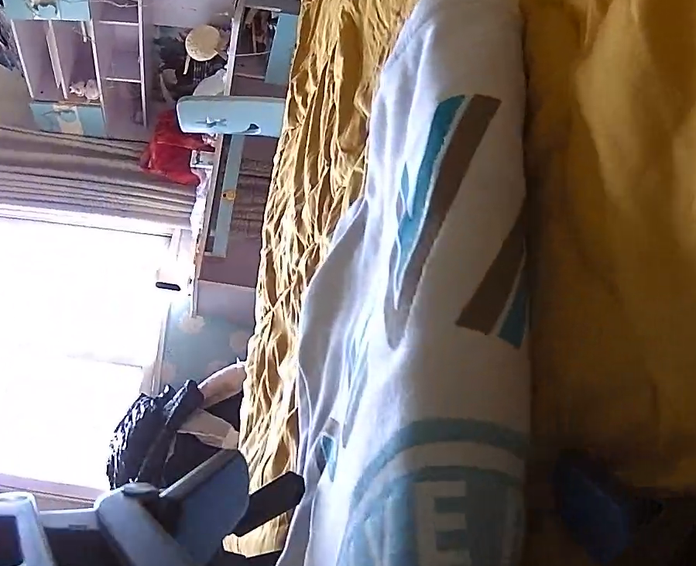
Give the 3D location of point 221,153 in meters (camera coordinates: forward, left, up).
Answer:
(2.366, 0.540, 0.547)

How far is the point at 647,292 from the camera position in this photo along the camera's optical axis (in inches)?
4.54

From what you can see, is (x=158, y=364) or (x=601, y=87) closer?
(x=601, y=87)

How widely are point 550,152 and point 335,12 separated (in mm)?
804

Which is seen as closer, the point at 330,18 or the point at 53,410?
the point at 330,18

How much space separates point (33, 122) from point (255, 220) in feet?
4.56

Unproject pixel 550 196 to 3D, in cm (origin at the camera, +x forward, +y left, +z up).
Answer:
(16.6, -6.0, 2.7)

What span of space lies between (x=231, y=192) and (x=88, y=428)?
132.7 cm

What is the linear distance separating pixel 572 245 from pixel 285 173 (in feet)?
2.58

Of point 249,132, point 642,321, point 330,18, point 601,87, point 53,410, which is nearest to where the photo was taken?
point 642,321

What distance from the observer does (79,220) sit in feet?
9.02

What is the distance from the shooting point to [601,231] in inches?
5.35

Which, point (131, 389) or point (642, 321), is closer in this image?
point (642, 321)

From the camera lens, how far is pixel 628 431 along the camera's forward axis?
0.12 metres

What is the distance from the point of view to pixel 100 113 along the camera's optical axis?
2.61 m

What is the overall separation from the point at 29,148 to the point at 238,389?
1776 mm

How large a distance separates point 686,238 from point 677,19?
5.5cm

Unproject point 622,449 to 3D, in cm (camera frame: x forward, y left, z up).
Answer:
(11.6, -6.1, -3.7)

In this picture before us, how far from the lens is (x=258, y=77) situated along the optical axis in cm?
218.5

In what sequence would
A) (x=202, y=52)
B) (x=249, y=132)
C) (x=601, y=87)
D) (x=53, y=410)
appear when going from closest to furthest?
(x=601, y=87), (x=249, y=132), (x=202, y=52), (x=53, y=410)

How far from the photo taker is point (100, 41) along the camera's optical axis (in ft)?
7.39

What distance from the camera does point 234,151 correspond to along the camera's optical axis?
2412mm

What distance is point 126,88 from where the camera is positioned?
8.683 feet
